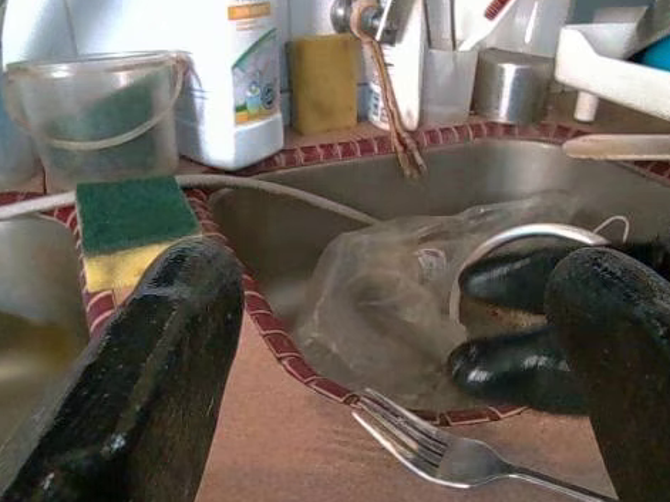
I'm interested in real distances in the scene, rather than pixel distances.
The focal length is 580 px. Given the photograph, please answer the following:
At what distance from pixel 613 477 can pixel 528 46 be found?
1.907 feet

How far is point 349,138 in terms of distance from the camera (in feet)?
1.76

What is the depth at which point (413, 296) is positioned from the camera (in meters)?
0.48

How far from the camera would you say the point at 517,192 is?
593mm

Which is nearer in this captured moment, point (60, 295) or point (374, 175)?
point (60, 295)

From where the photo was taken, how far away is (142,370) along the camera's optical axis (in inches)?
2.58

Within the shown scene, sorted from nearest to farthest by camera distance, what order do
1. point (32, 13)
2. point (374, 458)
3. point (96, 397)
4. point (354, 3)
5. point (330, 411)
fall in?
1. point (96, 397)
2. point (374, 458)
3. point (330, 411)
4. point (32, 13)
5. point (354, 3)

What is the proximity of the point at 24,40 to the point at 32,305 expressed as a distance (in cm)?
20.3

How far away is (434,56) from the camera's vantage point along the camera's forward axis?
1.767 feet

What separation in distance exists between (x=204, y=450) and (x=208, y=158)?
39.8 centimetres

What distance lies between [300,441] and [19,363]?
0.32 m

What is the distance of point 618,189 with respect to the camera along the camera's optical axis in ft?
1.74

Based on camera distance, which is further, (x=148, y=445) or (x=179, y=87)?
(x=179, y=87)

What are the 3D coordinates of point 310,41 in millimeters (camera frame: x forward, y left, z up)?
(511, 21, 189)

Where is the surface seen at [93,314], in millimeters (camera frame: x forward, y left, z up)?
(310, 128, -34)

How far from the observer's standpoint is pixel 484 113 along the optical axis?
0.60 meters

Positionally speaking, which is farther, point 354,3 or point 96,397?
point 354,3

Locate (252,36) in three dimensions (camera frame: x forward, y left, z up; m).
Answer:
(0.428, 0.061, 0.162)

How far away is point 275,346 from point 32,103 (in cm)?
24.3

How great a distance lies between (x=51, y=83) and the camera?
0.37 m

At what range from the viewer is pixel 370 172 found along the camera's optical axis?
0.53 metres

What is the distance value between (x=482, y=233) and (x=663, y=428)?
47.5cm

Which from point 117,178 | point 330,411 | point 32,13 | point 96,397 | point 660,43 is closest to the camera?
point 96,397
